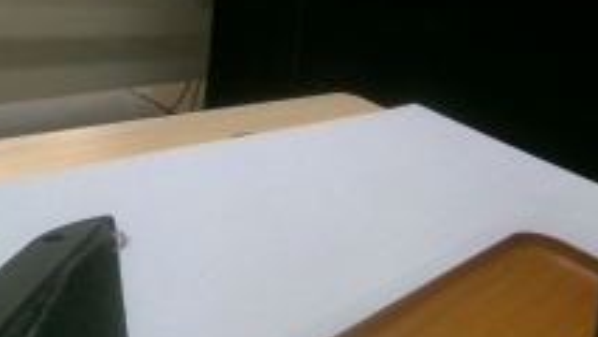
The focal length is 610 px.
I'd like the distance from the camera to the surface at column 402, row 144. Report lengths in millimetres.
I'd say 602 mm.
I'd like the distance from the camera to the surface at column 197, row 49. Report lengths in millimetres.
I'd say 1861 mm.
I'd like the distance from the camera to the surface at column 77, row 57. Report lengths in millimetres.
I'd say 1564 mm.
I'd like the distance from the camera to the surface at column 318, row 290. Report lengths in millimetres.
I'd say 346 mm.
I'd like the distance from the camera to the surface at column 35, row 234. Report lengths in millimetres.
I'd say 341 mm.
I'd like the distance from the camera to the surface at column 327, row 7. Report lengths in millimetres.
I'd say 1574 mm.
